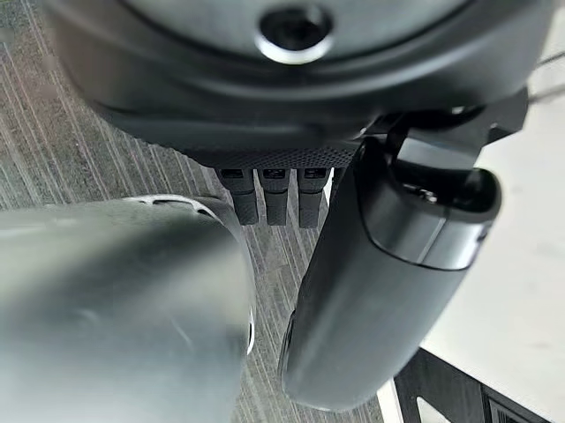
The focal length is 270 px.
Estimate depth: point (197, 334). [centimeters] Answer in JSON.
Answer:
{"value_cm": 8.1}
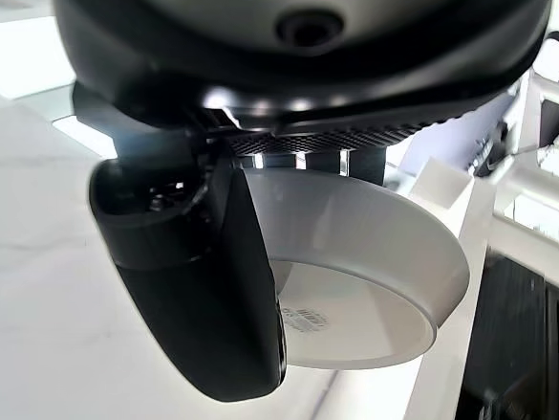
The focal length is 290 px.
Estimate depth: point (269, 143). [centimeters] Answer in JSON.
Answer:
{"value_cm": 7.7}
